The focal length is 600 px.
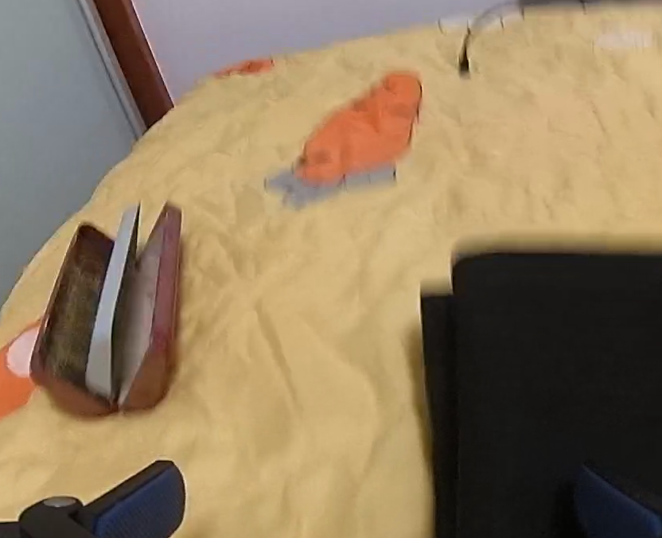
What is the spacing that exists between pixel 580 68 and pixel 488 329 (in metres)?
0.384

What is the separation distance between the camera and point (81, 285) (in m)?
0.342

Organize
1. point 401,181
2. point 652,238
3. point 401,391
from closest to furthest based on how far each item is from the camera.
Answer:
1. point 401,391
2. point 652,238
3. point 401,181

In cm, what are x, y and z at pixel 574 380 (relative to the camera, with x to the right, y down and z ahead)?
(7.8, 3.5, 17.7)

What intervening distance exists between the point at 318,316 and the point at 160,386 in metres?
0.084

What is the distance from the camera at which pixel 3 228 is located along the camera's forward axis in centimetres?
77.6

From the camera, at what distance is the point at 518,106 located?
1.436 ft

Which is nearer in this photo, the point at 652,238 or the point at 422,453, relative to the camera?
the point at 422,453

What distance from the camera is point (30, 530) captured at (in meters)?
0.082

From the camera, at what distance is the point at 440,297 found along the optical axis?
22.1cm

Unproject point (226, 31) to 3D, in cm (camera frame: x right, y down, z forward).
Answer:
(-21.2, -47.3, 110.3)

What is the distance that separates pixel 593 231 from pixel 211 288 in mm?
213

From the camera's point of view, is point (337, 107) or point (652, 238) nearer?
point (652, 238)

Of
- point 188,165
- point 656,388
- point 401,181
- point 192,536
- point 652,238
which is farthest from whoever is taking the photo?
point 188,165

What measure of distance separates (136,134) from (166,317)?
100.2 cm

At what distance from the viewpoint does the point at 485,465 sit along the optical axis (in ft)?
0.541

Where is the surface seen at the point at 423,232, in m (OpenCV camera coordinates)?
(0.051, -0.020, 0.327)

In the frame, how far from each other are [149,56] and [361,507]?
1.134 metres

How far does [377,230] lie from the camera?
0.340 m

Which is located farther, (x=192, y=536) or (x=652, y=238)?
(x=652, y=238)

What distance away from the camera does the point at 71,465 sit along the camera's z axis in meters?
0.246

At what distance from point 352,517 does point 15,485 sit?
169 mm

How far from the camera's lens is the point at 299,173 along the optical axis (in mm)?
426
